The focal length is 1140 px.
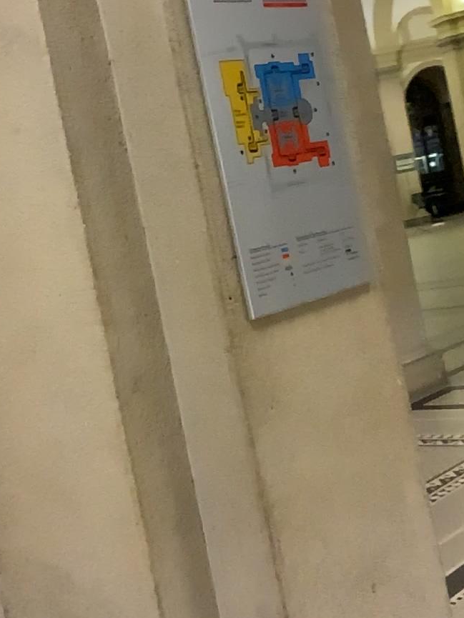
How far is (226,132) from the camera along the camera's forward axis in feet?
7.35

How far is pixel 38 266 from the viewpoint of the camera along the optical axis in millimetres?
2323

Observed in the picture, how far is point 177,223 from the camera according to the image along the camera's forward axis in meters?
2.27

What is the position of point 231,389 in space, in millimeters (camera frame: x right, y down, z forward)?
(-1, 156, 2239)

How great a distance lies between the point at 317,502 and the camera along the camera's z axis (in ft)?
7.72

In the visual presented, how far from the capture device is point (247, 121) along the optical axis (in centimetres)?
228

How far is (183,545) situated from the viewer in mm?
2311

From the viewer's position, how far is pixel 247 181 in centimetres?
227

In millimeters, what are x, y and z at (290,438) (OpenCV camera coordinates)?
(117, 258, 2324)

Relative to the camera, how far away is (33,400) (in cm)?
242

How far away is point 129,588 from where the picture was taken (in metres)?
2.33
